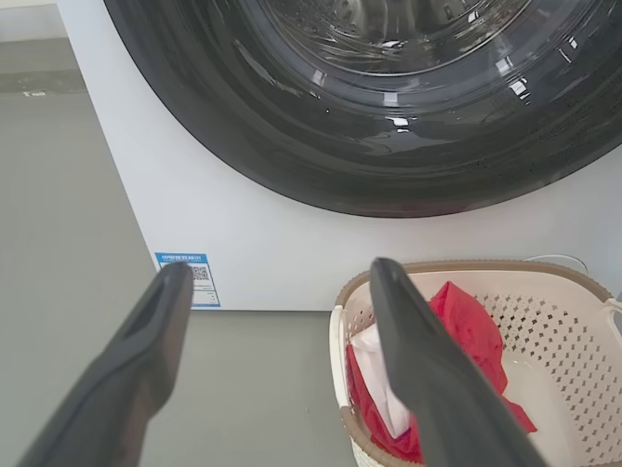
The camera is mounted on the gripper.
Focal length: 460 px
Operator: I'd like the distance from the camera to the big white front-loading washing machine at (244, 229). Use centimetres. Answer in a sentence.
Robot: From the lens, the big white front-loading washing machine at (244, 229) is about 54.5 centimetres away.
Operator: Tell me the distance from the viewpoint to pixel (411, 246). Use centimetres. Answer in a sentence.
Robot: The depth of pixel (411, 246) is 55.2 centimetres.
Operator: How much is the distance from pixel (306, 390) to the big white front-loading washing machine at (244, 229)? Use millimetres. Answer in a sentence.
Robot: Going straight from pixel (306, 390) to the big white front-loading washing machine at (244, 229) covers 223 millimetres.
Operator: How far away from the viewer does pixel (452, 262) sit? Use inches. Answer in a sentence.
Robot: Looking through the camera, pixel (452, 262) is about 21.5 inches away.
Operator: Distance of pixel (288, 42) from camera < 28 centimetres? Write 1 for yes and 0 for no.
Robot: 0
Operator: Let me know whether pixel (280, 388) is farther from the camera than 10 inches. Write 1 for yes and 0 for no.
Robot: 1
